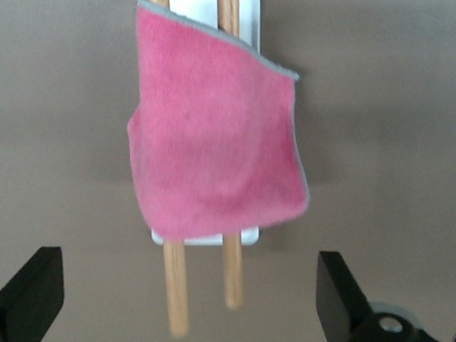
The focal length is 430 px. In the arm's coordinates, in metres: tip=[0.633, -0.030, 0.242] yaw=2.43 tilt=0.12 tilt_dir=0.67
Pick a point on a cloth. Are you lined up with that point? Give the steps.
Cloth: at (215, 138)
Spot straight below the gripper: (206, 166)
Offset right in the image ≈ 0.006 m
Offset up in the image ≈ 0.018 m
Image right, in the arm's axes = (cos(yaw), sin(yaw)) = (cos(2.43), sin(2.43)) = (-0.757, 0.653)
Image up, in the arm's axes = (-sin(yaw), cos(yaw)) = (-0.653, -0.757)
Move = offset right × image right + offset up × image up = 0.006 × (-0.757, 0.653) + 0.018 × (-0.653, -0.757) = (-0.016, -0.010) m
Target = tip + move = (0.633, -0.030) + (-0.016, -0.010) = (0.617, -0.040) m
Distance to move = √((-0.016)² + (-0.010)²) = 0.019 m
Lined up (within 0.02 m)? 0.019 < 0.02, so yes
